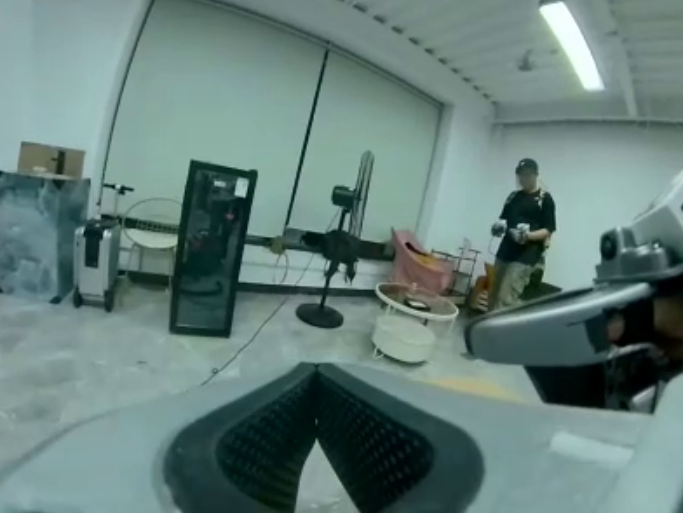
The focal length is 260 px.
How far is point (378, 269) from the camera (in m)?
3.03
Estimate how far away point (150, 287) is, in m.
2.00
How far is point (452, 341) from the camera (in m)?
2.19
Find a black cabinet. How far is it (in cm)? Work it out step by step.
Location: (213, 248)
Endpoints: (176, 245), (240, 256)
Apparent size = sqrt((240 - 176)^2 + (256 - 245)^2) = 65 px
Real size: about 37.9 cm
Depth = focal length * real size / apparent size = 260 * 37.9 / 65 = 151.6 cm
